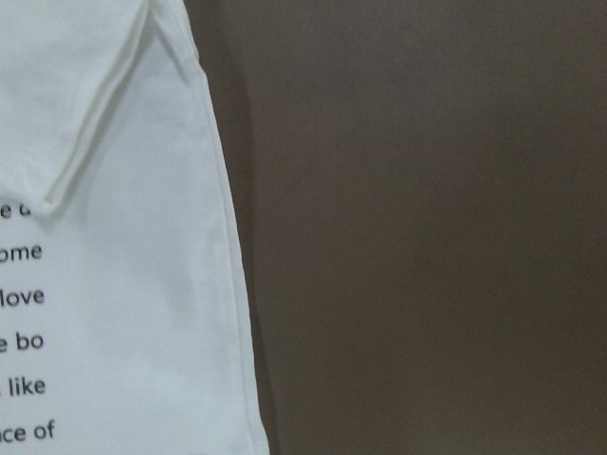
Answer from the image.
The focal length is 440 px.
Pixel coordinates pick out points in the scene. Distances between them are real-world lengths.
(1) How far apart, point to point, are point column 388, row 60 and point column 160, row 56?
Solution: around 0.110 m
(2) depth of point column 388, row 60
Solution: around 0.210 m
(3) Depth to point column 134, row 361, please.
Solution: around 0.213 m
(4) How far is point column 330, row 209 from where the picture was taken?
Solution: around 0.210 m
